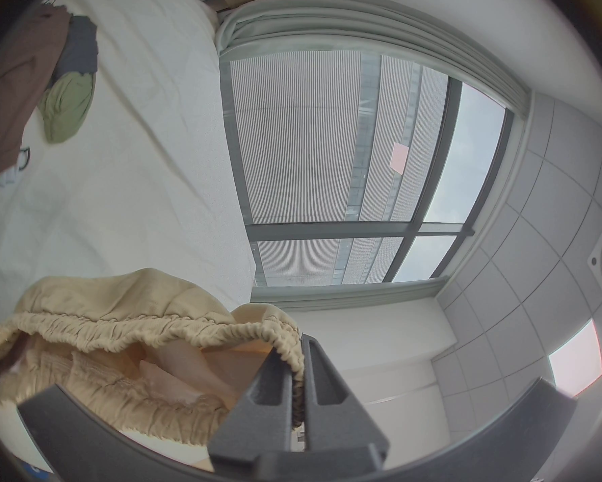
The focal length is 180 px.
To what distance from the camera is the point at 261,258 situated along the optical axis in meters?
1.627

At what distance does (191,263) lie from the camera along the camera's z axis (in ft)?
1.909

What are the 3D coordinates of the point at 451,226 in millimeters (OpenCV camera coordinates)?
(1750, -175, 1656)

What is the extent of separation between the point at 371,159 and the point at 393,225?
27.78 inches

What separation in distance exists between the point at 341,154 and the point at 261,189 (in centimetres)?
65.9

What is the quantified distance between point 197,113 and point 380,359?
2574 mm

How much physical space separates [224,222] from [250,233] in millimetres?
571

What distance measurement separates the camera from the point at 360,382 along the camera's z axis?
1900mm

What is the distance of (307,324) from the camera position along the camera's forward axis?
2.000 m

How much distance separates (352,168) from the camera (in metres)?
1.256

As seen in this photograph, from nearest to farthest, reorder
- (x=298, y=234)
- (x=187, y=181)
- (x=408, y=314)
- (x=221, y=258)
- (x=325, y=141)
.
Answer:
(x=187, y=181), (x=221, y=258), (x=325, y=141), (x=298, y=234), (x=408, y=314)

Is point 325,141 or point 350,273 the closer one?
point 325,141

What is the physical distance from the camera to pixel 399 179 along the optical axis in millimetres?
1323

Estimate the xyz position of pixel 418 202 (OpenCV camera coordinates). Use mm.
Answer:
(1126, -377, 1487)

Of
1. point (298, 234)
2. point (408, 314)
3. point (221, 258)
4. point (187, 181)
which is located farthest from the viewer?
point (408, 314)

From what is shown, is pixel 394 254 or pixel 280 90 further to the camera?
pixel 394 254

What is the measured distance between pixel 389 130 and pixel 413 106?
261mm

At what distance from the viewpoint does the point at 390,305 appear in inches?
85.89

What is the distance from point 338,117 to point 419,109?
2.049 feet

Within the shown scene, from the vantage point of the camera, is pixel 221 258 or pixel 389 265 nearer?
pixel 221 258

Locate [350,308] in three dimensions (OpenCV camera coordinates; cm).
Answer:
(65.0, 88.2, 215.6)

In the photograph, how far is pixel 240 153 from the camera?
1.125 metres

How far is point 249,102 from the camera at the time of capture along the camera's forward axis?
90.3 cm
